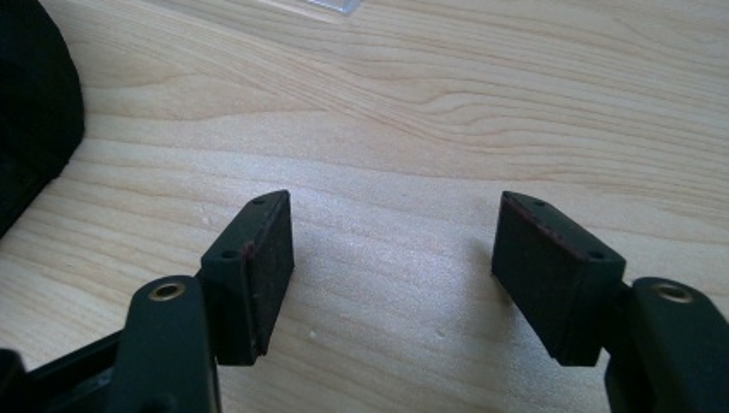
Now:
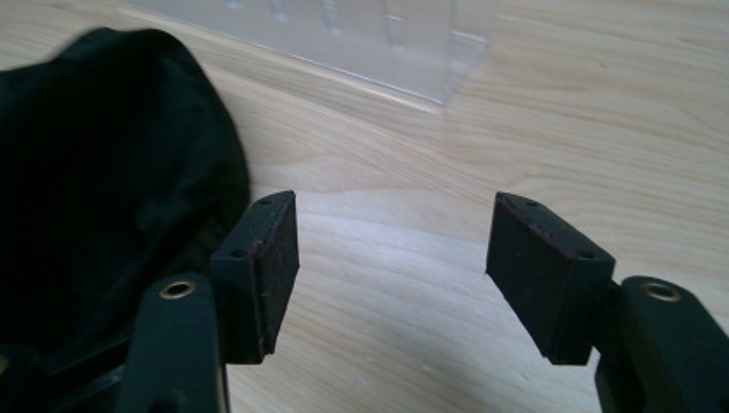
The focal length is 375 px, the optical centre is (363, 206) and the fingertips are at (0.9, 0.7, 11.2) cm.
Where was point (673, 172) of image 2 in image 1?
[607, 85]
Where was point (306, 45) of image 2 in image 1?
out of view
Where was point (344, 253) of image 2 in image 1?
[207, 194]
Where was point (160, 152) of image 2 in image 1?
out of view
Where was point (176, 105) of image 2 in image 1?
out of view
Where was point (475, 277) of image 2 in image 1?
[380, 214]
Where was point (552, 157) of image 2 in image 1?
[475, 70]
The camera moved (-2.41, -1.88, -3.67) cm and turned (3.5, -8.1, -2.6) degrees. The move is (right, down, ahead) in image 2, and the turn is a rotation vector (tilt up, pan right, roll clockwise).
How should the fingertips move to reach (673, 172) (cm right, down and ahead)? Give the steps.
Same point in image 1: (607, 85)
Lens distortion: small
Corrected for the turn = (607, 85) rotated by (-3.5, 8.1, 2.6) degrees = (691, 111)
Parallax in y = 111 - 172 = -61 px
Pixels from centre = 111 - 206 = -95 px
Depth = (focal length * move down - pixels from centre * move ahead) / parallax = (375 * (-1.88) - (-95) * (-3.67)) / (-61) = (-705 - 348.65) / (-61) = -1053.65 / (-61) = 17.3 cm
Right of the camera = (x - centre x) * depth / focal length = (673 - 363) * 17.3 / 375 = 14.3 cm
Down from the camera = (y - centre y) * depth / focal length = (172 - 206) * 17.3 / 375 = -1.6 cm
From the fingertips = (right, down, depth) - fingertips = (14.3, -1.6, 17.3) - (0.9, 0.7, 11.2) = (13.4, -2.3, 6.1) cm
Between the fingers? no
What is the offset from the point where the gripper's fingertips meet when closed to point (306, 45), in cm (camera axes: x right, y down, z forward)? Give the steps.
Same point in image 1: out of view, so can't triangulate
Depth by eye ≈ 23.2 cm
Right of the camera = (x - centre x) * depth / focal length = (306 - 363) * 23.2 / 375 = -3.5 cm
Down from the camera = (y - centre y) * depth / focal length = (45 - 206) * 23.2 / 375 = -10.0 cm
From the fingertips = (right, down, depth) - fingertips = (-3.5, -10.0, 23.2) - (0.9, 0.7, 11.2) = (-4.4, -10.7, 12.0) cm
Between the fingers? no
